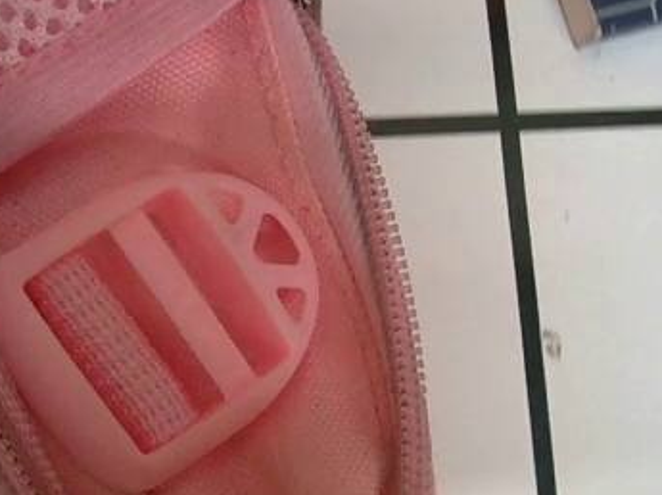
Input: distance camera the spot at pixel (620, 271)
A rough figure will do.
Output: 6 in
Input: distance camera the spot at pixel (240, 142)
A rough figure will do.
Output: 5 in
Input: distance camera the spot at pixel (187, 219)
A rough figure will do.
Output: 4 in
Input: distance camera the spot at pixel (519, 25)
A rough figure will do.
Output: 6 in
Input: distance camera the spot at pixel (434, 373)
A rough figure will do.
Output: 6 in
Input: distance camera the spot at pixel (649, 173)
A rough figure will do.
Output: 6 in
